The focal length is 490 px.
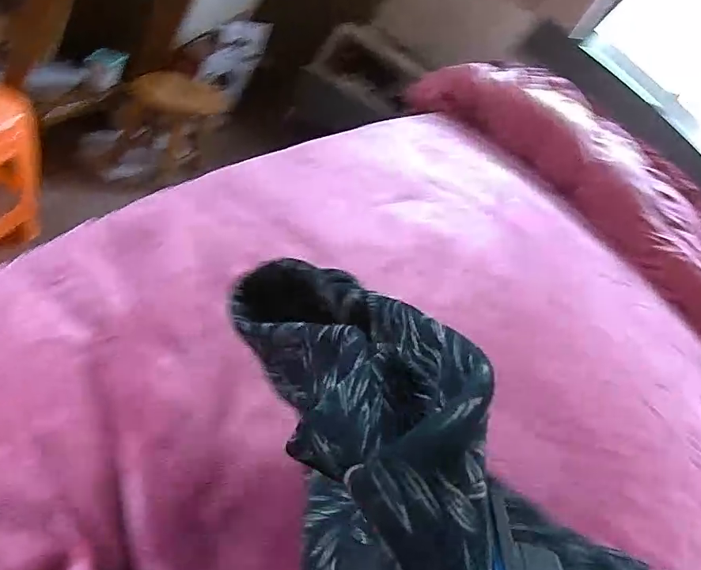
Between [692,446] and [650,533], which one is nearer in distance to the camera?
[650,533]

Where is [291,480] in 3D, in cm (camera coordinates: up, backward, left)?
(-8.3, -19.8, 2.8)

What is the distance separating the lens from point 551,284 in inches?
20.86

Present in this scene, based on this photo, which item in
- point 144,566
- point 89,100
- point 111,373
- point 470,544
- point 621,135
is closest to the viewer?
point 470,544

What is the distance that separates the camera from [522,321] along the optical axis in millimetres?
416

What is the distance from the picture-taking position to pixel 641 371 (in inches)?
19.76

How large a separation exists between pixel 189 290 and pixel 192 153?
1.075m

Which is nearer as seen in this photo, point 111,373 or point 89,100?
point 111,373

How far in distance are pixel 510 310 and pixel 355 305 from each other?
30.4cm

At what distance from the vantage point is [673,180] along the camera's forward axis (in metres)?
1.435

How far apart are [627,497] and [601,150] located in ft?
3.163

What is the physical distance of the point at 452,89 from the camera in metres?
1.053

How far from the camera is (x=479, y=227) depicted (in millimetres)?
542

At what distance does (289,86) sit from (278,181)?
5.098ft

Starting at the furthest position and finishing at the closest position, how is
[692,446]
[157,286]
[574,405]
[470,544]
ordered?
[692,446]
[574,405]
[157,286]
[470,544]

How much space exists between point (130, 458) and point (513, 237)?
1.671 ft

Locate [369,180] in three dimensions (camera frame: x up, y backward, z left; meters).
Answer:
(0.108, -0.494, -0.016)

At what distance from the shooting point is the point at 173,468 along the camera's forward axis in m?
0.180

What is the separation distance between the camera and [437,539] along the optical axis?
8.0cm

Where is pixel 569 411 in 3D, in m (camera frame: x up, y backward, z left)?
(-0.095, -0.345, -0.170)

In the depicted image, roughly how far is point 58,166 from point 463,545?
1294mm

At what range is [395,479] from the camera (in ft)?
0.280
